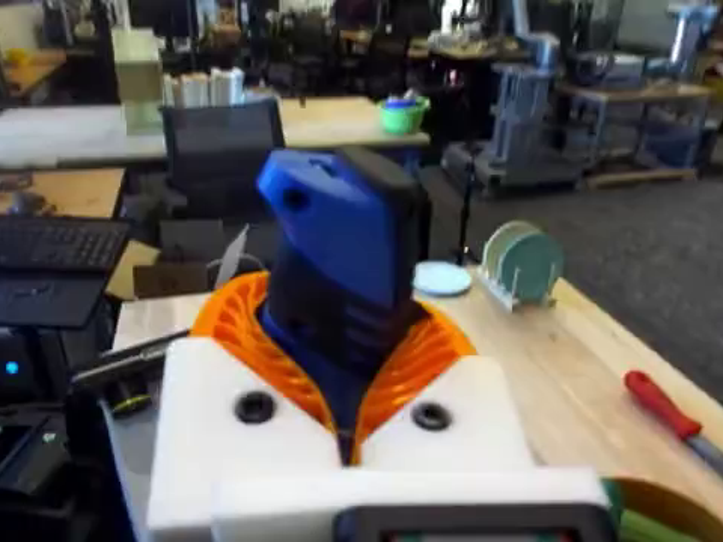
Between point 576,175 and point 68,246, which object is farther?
point 576,175

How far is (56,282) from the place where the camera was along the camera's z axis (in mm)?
938

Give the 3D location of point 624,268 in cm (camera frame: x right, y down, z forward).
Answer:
(144.4, -1.3, 310.0)

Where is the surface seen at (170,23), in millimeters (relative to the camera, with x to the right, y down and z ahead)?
(-1460, -1900, 4126)

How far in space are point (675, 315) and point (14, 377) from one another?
2.695 metres

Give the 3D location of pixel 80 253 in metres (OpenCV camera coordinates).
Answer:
(-0.510, -0.031, 0.978)

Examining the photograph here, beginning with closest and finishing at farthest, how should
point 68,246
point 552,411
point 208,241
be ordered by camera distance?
point 552,411
point 68,246
point 208,241

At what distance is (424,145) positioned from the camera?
7.998 feet

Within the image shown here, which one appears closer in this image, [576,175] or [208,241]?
[208,241]

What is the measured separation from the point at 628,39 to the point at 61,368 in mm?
4710

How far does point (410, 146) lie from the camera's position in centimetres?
241.3

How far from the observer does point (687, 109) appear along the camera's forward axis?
4604mm

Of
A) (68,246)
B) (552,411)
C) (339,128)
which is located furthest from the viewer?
(339,128)

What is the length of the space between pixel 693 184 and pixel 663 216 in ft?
3.044

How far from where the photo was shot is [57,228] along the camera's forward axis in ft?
3.324

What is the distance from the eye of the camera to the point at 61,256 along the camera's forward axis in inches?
38.10

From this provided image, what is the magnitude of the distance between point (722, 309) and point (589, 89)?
200.3cm

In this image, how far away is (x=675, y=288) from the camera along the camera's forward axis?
2917 millimetres

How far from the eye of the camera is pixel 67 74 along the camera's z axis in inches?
168.52

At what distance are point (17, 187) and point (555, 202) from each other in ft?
11.223

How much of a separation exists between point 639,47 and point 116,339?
484.2cm

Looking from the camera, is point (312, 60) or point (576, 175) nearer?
point (312, 60)

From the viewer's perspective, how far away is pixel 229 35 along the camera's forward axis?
3830 mm
